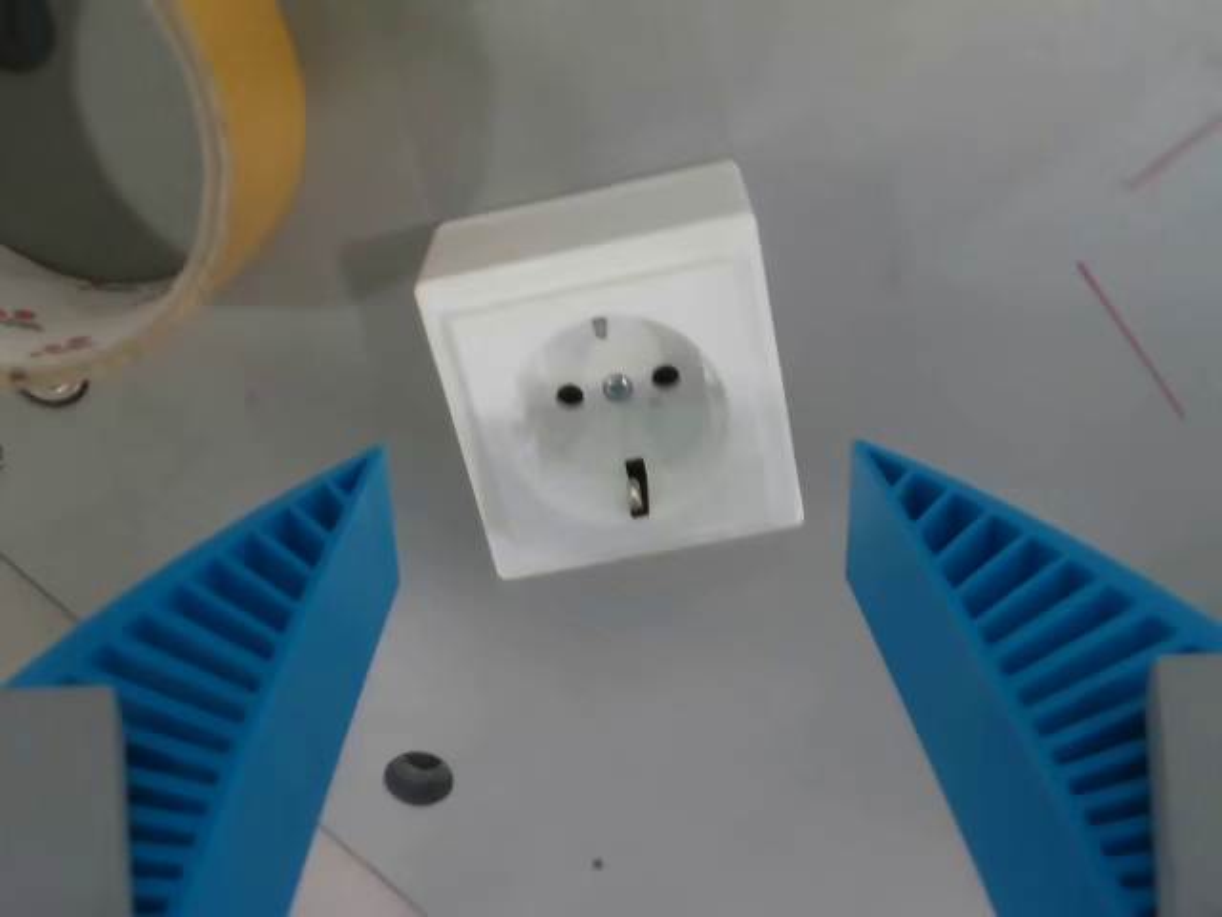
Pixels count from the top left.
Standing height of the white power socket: 5.1cm
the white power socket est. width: 5.9cm
